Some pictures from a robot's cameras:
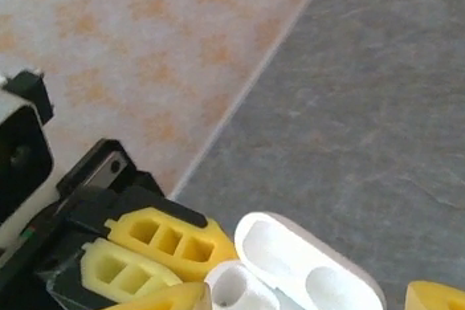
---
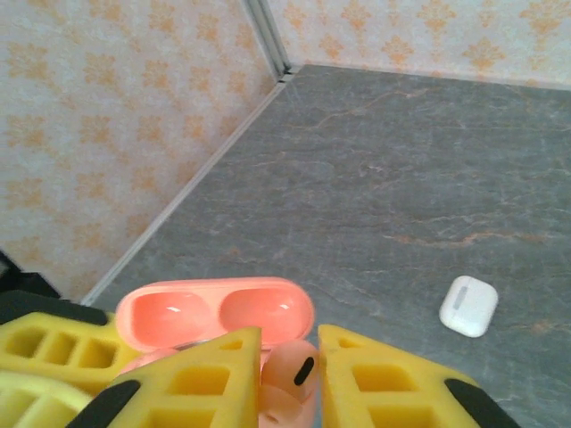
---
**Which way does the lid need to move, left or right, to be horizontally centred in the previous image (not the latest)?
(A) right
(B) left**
B

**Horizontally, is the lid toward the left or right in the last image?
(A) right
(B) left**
B

